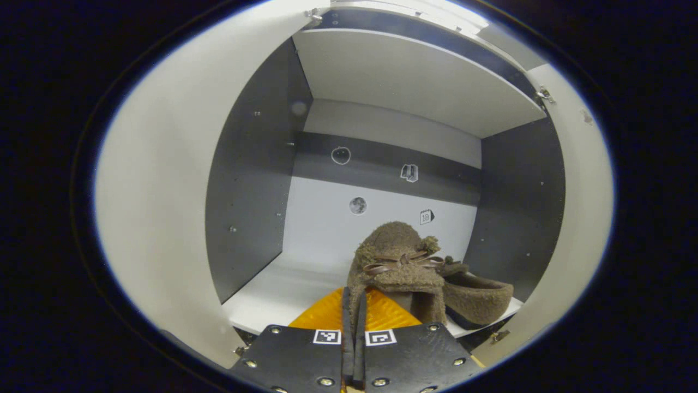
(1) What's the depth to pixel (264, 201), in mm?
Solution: It's roughly 267 mm from the lens.
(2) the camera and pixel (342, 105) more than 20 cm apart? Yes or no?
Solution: Yes
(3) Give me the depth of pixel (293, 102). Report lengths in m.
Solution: Roughly 0.263 m from the viewpoint.
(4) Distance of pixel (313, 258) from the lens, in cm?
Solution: Roughly 40.2 cm from the viewpoint.
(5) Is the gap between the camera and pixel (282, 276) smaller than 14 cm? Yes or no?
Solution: No
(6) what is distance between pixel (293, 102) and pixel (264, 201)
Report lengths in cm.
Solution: 21.0 cm or so.
